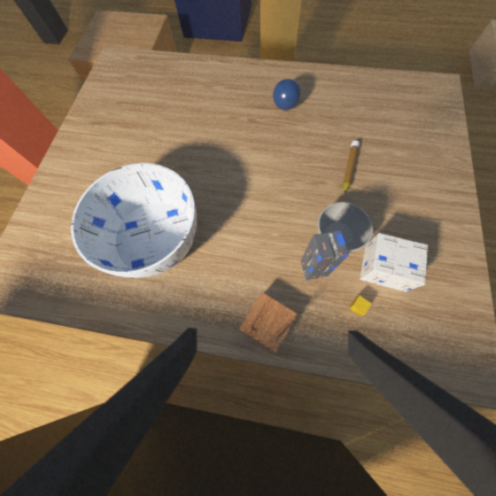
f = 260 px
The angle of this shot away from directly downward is 21°.
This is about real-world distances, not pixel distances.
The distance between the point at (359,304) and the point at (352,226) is 16.1 centimeters.
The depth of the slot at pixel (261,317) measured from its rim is 0.4 centimeters.
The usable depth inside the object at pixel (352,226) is 4.2 centimeters.
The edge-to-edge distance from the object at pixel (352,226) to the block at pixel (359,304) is 8.0 centimeters.
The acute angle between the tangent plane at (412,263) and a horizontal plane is 0°.
